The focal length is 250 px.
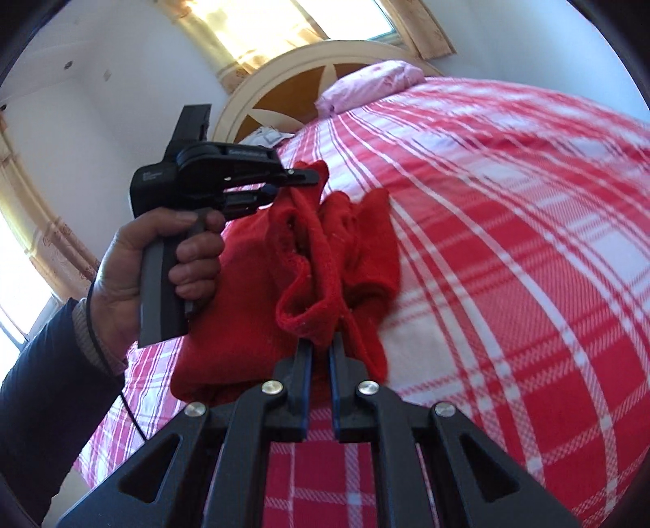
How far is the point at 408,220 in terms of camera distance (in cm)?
22.5

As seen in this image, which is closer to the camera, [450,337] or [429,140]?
[450,337]

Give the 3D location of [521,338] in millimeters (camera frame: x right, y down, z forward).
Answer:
(104, 31, 93)

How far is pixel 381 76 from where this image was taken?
0.910m

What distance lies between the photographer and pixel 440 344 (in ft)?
0.400

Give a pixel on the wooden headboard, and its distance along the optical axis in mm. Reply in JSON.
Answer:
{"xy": [284, 81], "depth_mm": 1250}

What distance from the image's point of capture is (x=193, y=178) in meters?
0.151

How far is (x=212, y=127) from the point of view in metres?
1.495

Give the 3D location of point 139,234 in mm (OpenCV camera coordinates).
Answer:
(-128, -31, 144)

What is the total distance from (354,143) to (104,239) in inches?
68.34

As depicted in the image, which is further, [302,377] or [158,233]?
[158,233]

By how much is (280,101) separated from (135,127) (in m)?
1.307

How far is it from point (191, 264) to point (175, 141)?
103 millimetres

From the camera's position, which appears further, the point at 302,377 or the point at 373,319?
the point at 373,319

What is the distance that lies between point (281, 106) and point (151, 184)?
1.657 metres

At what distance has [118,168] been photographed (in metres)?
1.453

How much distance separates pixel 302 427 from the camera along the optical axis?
66 mm

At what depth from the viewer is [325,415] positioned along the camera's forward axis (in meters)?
0.130

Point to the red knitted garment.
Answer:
[325, 252]
